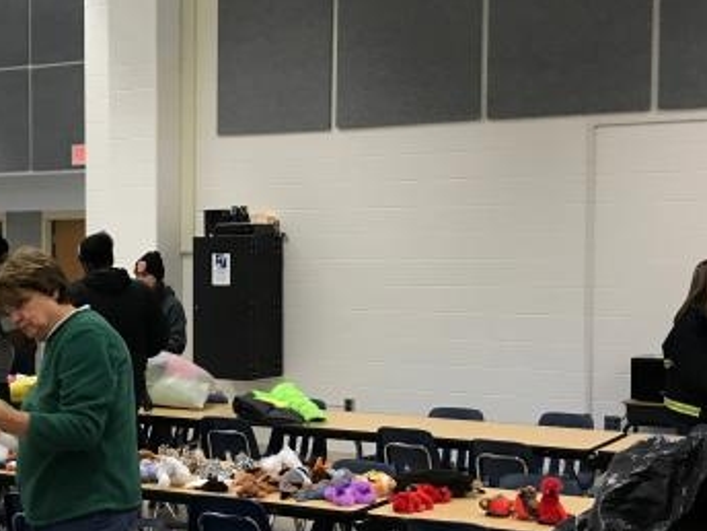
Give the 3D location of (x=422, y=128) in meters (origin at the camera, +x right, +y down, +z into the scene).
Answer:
(0.49, -0.99, 9.61)

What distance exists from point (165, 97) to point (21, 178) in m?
4.30

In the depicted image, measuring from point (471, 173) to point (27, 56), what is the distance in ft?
18.4

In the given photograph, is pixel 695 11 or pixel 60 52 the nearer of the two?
pixel 695 11

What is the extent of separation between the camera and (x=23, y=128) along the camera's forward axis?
12939 millimetres

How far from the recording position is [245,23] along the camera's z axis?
10191mm

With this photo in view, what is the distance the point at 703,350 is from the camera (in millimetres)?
6956

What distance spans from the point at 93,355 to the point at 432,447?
3.16m

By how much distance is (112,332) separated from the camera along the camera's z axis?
151 inches

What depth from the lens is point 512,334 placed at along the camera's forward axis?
9.32 m

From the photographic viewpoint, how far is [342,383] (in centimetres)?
993

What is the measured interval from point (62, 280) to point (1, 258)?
3165 mm

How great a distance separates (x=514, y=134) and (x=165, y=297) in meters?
2.74

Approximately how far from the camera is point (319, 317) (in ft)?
32.9

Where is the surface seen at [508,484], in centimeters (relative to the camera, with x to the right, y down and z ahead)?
(65, 93, 561)

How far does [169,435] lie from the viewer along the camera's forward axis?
7.78m

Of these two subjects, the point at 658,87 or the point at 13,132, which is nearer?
the point at 658,87

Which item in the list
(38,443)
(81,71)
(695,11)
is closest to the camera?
(38,443)

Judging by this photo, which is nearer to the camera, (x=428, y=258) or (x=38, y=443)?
(x=38, y=443)

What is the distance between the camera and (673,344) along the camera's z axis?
7.04 meters

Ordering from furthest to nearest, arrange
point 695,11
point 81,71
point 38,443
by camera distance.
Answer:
point 81,71 > point 695,11 > point 38,443

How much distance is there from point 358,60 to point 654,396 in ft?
10.7

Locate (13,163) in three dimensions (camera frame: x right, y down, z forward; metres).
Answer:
(-3.48, -1.05, 12.98)
